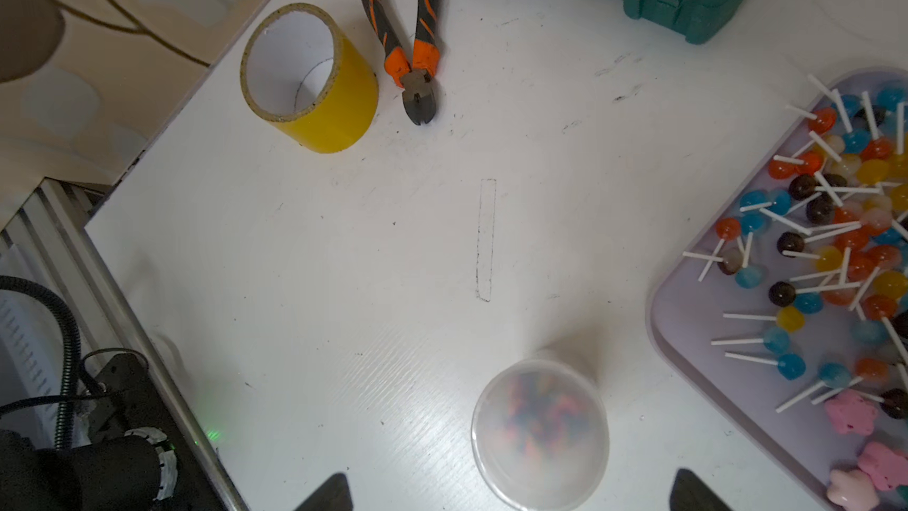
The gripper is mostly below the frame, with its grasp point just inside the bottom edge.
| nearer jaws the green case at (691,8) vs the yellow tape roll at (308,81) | green case |
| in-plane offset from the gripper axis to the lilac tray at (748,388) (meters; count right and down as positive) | 0.155, 0.063 |
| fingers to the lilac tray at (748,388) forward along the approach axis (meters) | 0.115 |
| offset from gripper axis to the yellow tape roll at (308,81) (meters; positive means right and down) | -0.168, -0.104 |
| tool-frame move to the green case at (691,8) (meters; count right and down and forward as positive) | 0.119, -0.139, 0.217 |
